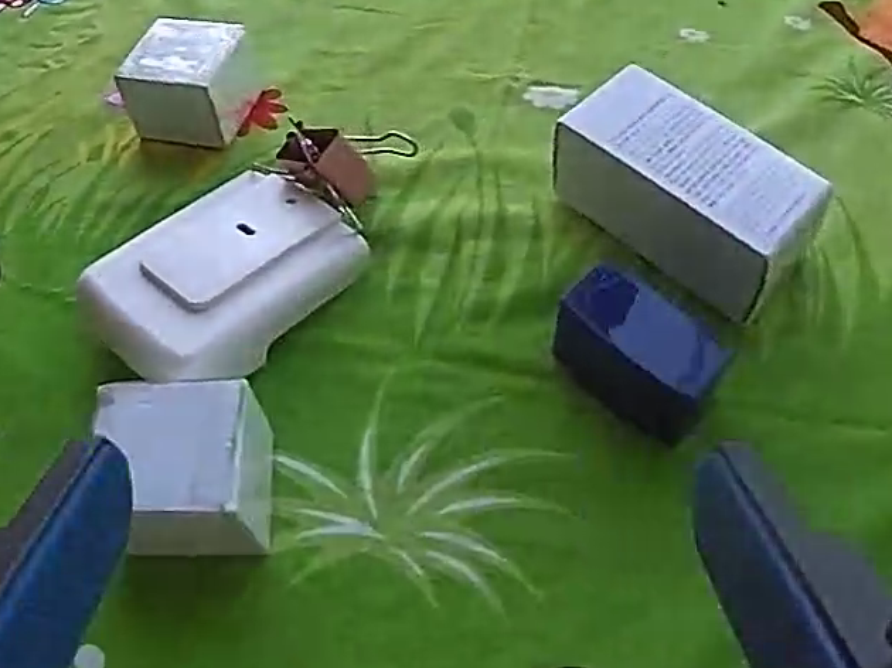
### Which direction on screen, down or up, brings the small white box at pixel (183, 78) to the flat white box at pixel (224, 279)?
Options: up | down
down

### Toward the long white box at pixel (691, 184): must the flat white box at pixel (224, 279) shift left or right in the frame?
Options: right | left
right

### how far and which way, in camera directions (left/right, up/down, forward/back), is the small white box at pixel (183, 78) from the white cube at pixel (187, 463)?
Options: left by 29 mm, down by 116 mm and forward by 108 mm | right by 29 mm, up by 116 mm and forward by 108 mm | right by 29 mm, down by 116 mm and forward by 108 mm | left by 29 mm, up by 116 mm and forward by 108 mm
left by 29 mm, up by 116 mm and forward by 108 mm

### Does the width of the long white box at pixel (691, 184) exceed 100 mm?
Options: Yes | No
No

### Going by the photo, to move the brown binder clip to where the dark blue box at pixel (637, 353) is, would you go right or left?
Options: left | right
right

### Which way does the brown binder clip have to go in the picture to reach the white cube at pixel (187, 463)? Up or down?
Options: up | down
down

